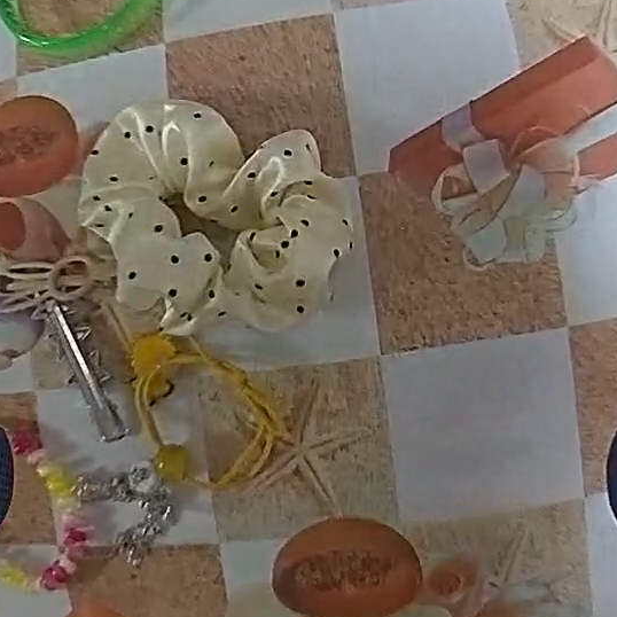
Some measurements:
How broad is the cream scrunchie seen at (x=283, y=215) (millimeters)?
68 mm
